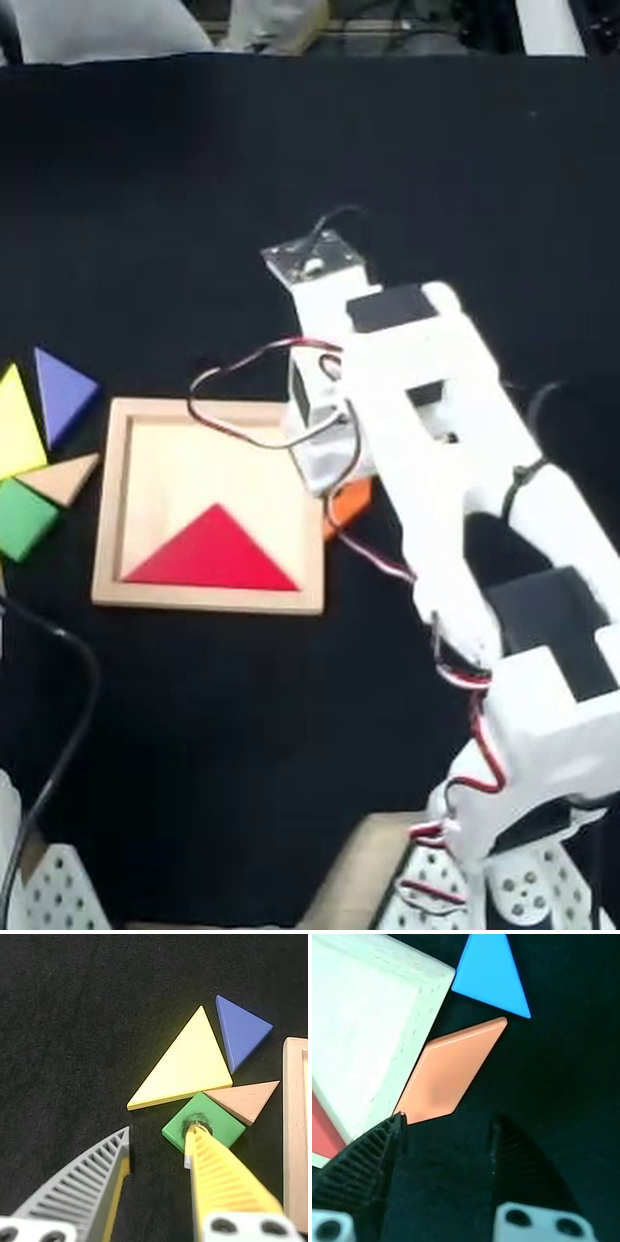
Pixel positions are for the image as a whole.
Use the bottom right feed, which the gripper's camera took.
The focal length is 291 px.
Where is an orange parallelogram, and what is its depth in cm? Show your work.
Pixel: (449, 1071)
Edge pixels: (411, 1123), (471, 1026)
Size in the image = sqrt((471 - 411)^2 + (1123 - 1026)^2) = 114 px
Real size: about 5.6 cm
Distance from the camera = focal length * real size / size in the image = 291 * 5.6 / 114 = 14.3 cm
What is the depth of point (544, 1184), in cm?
8.7
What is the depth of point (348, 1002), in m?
0.122
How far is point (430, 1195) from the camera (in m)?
0.176
